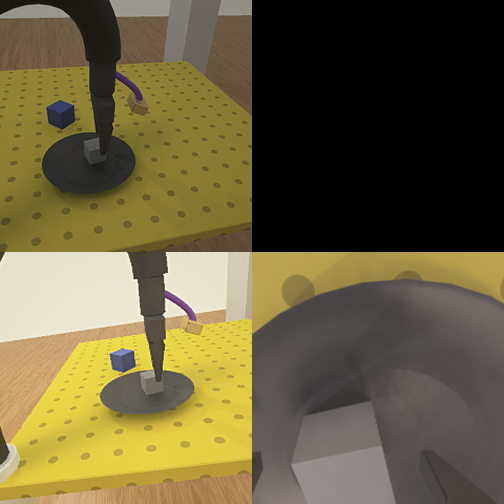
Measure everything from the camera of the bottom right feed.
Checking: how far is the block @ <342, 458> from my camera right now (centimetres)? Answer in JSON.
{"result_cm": 10.5}
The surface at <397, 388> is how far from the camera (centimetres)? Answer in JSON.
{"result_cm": 14.1}
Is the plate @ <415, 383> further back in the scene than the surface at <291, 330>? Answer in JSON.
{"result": true}
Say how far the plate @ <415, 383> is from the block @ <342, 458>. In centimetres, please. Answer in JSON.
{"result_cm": 6.0}
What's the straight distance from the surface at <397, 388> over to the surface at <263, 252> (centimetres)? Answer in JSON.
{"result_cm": 9.8}
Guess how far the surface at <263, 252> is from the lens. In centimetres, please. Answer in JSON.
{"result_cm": 10.9}
